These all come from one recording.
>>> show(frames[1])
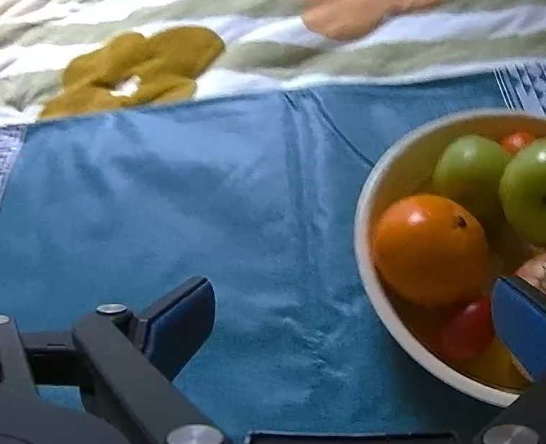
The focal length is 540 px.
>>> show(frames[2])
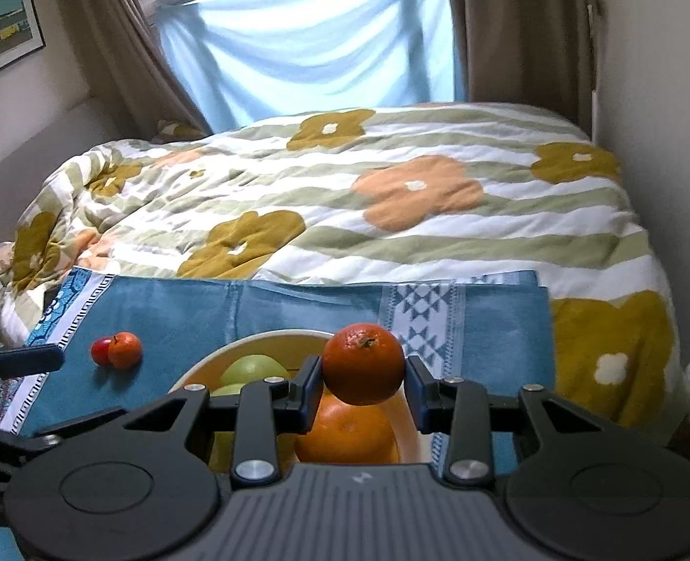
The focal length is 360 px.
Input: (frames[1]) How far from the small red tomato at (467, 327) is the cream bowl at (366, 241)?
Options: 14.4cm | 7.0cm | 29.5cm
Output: 7.0cm
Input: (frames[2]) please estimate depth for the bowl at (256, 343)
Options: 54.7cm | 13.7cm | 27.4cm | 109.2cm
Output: 27.4cm
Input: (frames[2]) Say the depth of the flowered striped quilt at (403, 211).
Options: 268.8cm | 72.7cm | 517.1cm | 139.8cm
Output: 72.7cm
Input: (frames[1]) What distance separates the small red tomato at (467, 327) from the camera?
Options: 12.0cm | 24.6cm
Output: 24.6cm
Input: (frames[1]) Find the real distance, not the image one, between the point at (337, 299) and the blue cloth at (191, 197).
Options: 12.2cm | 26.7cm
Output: 12.2cm
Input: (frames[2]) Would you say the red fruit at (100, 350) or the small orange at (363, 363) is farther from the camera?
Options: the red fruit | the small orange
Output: the red fruit
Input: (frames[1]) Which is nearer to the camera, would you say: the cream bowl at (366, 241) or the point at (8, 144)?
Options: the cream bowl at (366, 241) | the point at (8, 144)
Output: the cream bowl at (366, 241)
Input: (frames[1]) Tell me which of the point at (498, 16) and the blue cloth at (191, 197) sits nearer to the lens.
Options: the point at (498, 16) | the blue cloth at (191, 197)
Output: the blue cloth at (191, 197)
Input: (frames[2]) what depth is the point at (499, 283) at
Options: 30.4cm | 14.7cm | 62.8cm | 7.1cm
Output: 30.4cm
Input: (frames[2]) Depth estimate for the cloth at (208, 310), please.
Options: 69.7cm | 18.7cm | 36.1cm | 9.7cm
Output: 36.1cm
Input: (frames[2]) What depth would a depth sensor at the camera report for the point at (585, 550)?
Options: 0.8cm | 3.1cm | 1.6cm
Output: 3.1cm
